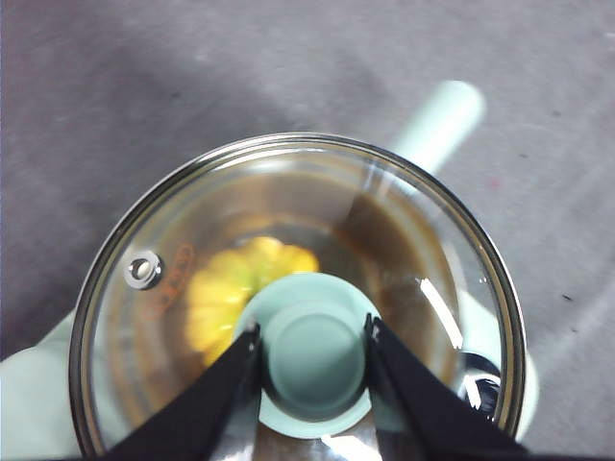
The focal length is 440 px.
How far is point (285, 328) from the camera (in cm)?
10.4
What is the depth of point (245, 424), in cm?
10.0
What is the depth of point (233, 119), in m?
0.348
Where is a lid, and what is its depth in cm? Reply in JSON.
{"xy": [267, 208], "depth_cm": 17.3}
